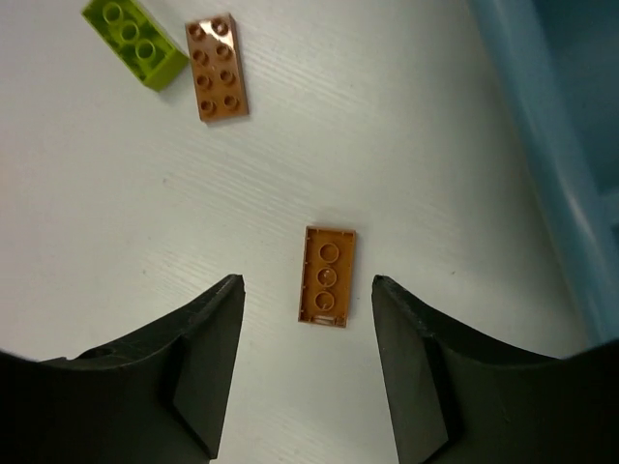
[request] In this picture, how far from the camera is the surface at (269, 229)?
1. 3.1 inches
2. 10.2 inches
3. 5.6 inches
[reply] 2
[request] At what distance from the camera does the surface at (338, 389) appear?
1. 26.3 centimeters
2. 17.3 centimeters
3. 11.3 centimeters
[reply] 1
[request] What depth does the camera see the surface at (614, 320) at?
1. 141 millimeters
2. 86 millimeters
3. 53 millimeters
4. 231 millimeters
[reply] 1
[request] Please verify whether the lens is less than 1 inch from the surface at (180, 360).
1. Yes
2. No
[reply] 2
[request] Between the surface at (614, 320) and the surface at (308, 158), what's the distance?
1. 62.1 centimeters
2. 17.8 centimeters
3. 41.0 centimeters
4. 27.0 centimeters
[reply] 2
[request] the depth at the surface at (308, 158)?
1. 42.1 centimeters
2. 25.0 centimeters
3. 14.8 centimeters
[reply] 2
